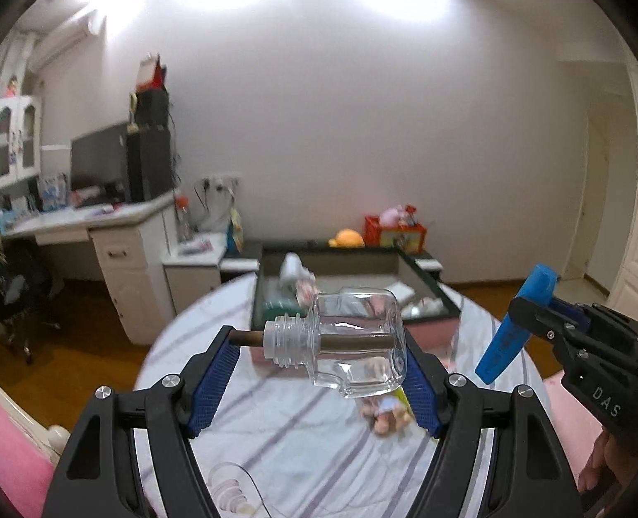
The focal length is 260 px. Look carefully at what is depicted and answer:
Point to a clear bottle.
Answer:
(351,342)

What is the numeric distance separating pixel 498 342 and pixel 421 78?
5.393 ft

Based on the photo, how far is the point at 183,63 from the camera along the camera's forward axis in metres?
0.984

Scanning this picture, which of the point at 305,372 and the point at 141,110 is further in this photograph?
the point at 141,110

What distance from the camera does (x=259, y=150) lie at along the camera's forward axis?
1284 millimetres

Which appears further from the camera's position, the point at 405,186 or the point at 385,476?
the point at 405,186

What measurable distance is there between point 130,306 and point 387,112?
5.677 ft

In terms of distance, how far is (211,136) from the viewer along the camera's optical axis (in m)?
1.208

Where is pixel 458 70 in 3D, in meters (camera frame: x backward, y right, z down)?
(-1.158, 0.944, -1.259)

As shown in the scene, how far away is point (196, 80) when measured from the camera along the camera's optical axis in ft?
3.449

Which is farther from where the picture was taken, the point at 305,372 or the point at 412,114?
the point at 412,114

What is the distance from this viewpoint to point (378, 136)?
1.327 meters

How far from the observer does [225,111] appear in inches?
45.77

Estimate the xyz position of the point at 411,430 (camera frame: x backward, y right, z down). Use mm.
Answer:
(-204, 96, 173)

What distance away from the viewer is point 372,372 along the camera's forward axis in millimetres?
96

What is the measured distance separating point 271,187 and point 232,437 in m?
1.336

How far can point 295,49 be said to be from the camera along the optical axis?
1056 mm

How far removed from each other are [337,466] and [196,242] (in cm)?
132.7
